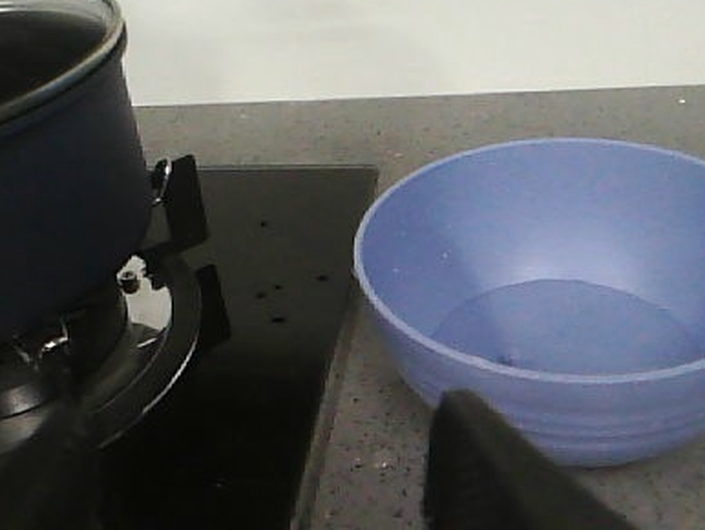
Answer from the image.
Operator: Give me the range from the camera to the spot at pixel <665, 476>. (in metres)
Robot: 0.327 metres.
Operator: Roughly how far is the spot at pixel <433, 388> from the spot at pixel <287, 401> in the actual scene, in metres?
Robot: 0.086 metres.
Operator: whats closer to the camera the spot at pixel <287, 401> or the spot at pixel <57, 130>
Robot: The spot at pixel <57, 130>.
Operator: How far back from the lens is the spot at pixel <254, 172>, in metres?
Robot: 0.522 metres.
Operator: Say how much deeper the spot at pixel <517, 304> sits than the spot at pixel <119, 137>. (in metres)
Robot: 0.074 metres.
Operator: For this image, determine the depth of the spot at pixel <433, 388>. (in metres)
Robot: 0.300 metres.
